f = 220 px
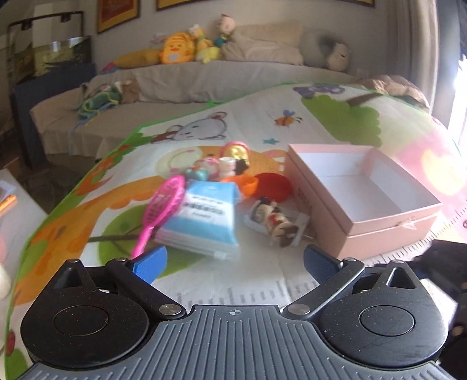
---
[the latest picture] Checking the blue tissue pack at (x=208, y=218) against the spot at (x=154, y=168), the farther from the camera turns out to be the spot at (x=154, y=168).
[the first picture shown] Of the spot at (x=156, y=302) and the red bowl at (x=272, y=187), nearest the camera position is the spot at (x=156, y=302).
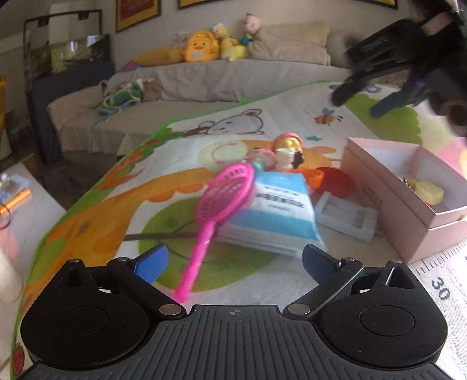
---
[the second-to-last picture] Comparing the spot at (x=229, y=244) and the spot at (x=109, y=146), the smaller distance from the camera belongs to the spot at (x=229, y=244).
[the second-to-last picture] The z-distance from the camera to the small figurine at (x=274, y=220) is 23.8 centimeters.
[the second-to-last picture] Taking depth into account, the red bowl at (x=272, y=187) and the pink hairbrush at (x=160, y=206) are 16.9 centimeters apart.
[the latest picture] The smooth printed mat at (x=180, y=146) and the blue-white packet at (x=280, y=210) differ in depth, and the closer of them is the blue-white packet.
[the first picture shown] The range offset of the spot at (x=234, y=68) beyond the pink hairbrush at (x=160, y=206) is 84.9 centimeters.
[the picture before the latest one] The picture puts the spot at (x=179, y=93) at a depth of 130.7 centimeters.
